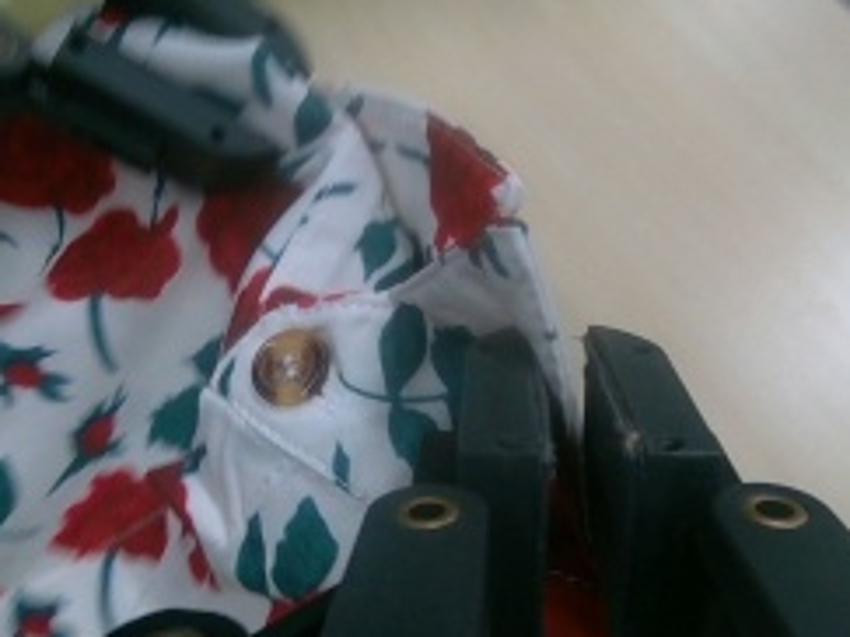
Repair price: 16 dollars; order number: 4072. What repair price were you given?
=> 16 dollars
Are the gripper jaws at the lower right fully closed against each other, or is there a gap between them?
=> They are slightly open, with a narrow gap between them.
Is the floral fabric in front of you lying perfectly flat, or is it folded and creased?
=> It is folded and creased.
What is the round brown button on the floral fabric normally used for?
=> It is normally used to fasten parts of a garment together.
